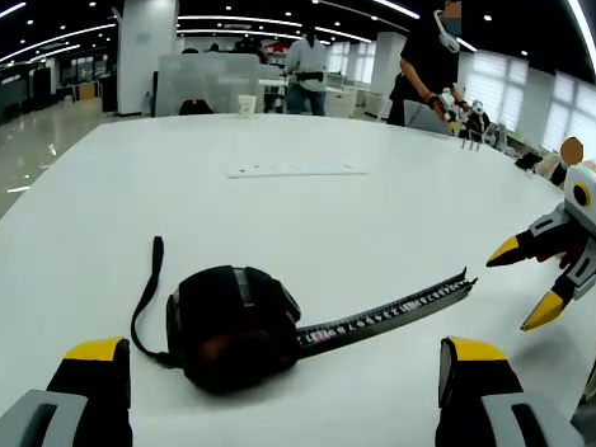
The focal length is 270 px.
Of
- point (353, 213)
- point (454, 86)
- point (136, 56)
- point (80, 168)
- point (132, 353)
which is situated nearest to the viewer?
point (132, 353)

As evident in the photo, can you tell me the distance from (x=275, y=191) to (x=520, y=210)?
693 millimetres

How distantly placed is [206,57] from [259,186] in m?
0.869

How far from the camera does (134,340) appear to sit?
0.176 m

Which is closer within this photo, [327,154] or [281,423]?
[281,423]

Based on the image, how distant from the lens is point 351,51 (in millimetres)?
5069

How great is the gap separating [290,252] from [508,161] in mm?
1642

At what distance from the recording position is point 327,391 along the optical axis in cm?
18.1

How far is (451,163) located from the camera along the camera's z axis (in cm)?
83.7

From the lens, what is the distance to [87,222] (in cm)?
31.4

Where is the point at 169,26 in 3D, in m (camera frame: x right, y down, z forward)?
(-2.167, -3.341, 3.255)

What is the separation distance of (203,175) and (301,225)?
0.751ft

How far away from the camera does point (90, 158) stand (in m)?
0.526

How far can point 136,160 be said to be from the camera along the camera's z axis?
1.713ft

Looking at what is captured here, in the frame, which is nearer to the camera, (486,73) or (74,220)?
(74,220)

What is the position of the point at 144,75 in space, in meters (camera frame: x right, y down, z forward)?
(-2.594, -2.493, 3.498)

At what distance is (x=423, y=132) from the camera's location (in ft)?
4.278

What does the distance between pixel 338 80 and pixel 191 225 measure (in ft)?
16.856

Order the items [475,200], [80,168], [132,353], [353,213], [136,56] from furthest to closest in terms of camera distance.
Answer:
[136,56] → [475,200] → [80,168] → [353,213] → [132,353]

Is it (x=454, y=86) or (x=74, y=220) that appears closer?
(x=74, y=220)

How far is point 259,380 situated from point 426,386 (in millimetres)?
142

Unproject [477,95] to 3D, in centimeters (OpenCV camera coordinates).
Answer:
(387.6, -272.0, 436.3)

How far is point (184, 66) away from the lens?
926 millimetres
